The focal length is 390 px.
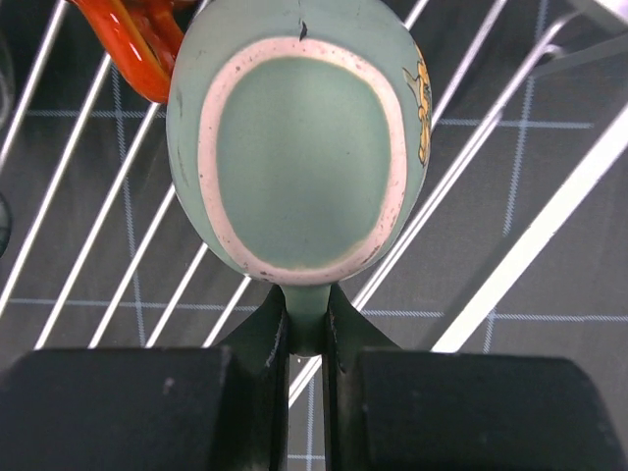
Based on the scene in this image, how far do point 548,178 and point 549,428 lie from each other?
20.6cm

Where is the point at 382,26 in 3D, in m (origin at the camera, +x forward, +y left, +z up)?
(0.080, -0.014, 0.044)

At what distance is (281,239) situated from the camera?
0.077 meters

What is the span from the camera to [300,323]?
11.1 centimetres

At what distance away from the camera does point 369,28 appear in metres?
0.076

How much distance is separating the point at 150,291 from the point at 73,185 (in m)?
0.072

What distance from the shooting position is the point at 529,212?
206 millimetres

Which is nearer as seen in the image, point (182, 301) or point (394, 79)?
point (394, 79)

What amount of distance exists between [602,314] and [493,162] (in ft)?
0.376

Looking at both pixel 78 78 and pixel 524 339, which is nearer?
pixel 78 78

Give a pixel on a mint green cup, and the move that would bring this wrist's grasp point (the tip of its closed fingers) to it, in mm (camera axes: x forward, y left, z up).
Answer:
[299,147], offset (-80, -1, 34)

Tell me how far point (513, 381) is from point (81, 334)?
0.851ft

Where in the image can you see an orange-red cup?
(129,40)

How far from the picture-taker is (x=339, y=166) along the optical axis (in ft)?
0.233

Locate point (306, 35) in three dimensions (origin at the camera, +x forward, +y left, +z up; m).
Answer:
(0.067, 0.001, 0.035)

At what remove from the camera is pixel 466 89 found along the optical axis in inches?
7.48

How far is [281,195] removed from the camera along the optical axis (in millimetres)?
73

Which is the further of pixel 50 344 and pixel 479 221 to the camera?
pixel 50 344

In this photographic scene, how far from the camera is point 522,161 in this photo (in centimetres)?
19.9
